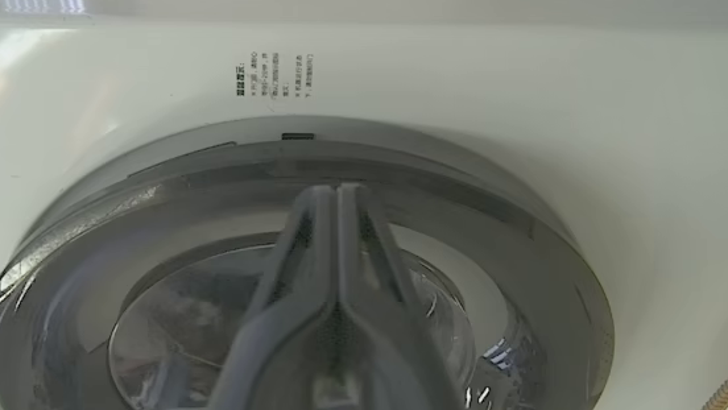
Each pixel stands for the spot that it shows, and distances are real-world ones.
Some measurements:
The distance of pixel (86, 352) from pixel (670, 357) is about 440 mm.
Between pixel (478, 327) and pixel (412, 149), the one closer to the camera is pixel (412, 149).
From the viewpoint of this photo, pixel (594, 145) is 388 mm away.
Depth comparison of pixel (670, 357) and pixel (318, 87): the farther is pixel (670, 357).
The distance between the lens and pixel (530, 50) is 344 mm.
Measured from the camera, pixel (86, 352) is 463 mm away.
From pixel (478, 327) to pixel (530, 50) it is 205 mm.
Pixel (594, 145) and pixel (412, 149) are 113 mm apart.
